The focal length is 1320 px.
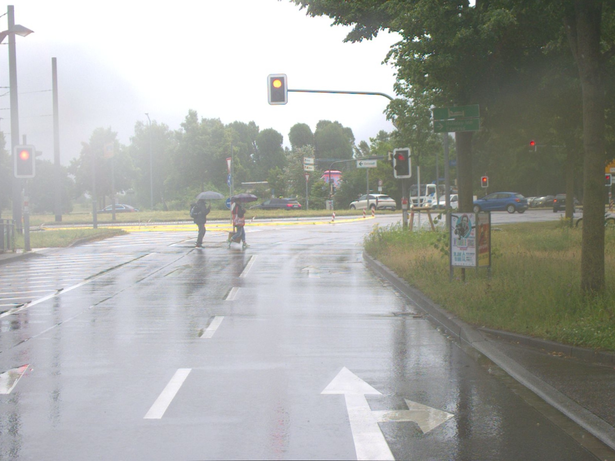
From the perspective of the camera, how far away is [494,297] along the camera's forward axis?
17.2m

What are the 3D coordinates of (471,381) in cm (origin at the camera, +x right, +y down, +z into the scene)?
(265, 243, 2134)

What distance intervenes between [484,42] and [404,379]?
21.9 metres

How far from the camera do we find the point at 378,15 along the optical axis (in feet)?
81.9

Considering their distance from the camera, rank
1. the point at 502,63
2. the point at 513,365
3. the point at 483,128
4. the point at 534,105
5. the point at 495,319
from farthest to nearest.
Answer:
the point at 534,105 → the point at 502,63 → the point at 483,128 → the point at 495,319 → the point at 513,365

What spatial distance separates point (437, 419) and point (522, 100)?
17.5 meters

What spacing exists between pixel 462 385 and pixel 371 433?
12809 mm

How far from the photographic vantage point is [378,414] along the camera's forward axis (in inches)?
380

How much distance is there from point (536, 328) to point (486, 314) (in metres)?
1.61

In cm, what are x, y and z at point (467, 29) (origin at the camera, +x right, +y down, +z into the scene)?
(271, -340, 2236)

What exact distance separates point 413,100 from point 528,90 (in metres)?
11.4

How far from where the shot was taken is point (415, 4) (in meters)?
23.6

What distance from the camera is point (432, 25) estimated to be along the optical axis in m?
23.3

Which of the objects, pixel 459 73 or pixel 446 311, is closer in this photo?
pixel 446 311

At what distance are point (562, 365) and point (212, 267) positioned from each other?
1148 inches

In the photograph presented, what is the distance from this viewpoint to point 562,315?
1475cm

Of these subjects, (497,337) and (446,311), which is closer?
(497,337)

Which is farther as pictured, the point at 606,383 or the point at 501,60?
the point at 501,60

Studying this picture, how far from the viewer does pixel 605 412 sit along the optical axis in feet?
31.5

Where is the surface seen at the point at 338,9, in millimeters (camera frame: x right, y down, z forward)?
(593, -4126, 24788)

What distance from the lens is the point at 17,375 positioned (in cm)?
1159

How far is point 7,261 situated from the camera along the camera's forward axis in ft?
103

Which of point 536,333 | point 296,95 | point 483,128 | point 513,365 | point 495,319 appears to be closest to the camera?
point 513,365
